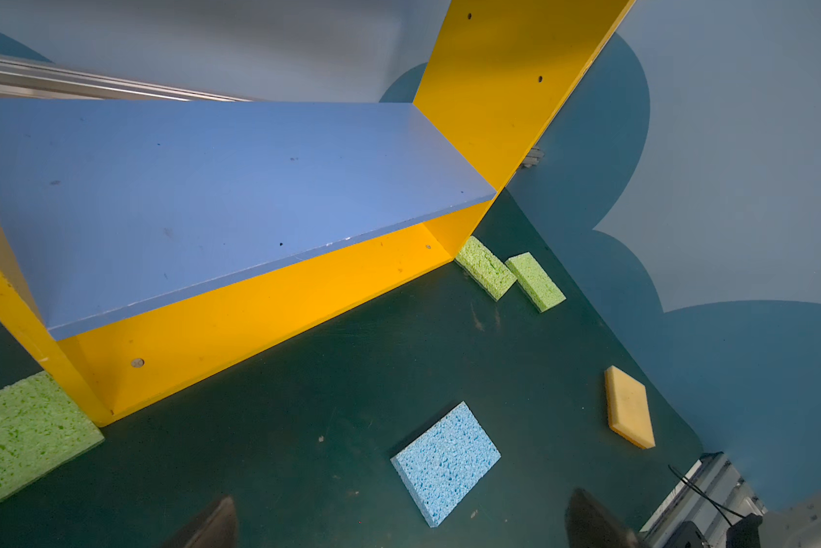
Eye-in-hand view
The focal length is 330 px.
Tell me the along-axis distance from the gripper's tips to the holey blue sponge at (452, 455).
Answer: around 20.5 cm
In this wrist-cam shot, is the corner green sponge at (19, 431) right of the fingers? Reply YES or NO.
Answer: NO
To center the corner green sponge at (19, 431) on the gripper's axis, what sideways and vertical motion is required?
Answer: left by 28.3 cm / down by 9.5 cm
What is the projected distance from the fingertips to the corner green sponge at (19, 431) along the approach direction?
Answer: around 12.5 cm
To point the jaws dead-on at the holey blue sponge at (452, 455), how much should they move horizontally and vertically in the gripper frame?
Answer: right by 6.2 cm / down by 21.3 cm
